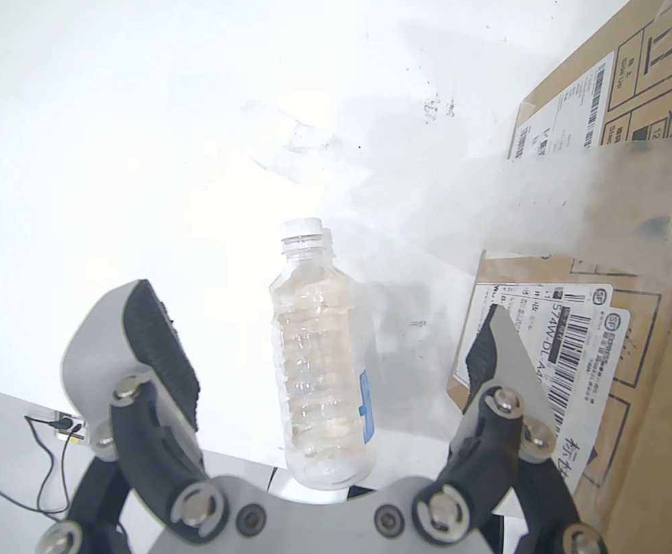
Estimate, in the real 3D scene, the distance from point (629, 521) to point (293, 127).
a: 18.9 centimeters
b: 28.4 centimeters
b
Depth ordering question: point (629, 521) in front of point (293, 127) relative to the camera?
a: Yes
b: No
a
Say the depth of point (66, 284).
a: 39.7 centimeters
b: 26.3 centimeters
b
depth of point (192, 300) relative to point (519, 260), how much more
a: 6.1 centimeters
b: 9.5 centimeters
c: 14.8 centimeters
a
Work out how far point (451, 394) is from the camera's viewpoint.
a: 25.0 centimeters
b: 41.3 centimeters
a
Range to point (156, 12)?
a: 25.1 centimeters
b: 15.7 centimeters
a
How far is it from point (519, 260) over to point (451, 394)?
a: 23.0 centimeters
b: 11.5 centimeters
c: 5.7 centimeters
b
Tell me the distance between point (156, 12) and point (66, 284).
a: 23.7 centimeters
b: 15.4 centimeters
c: 9.9 centimeters
a
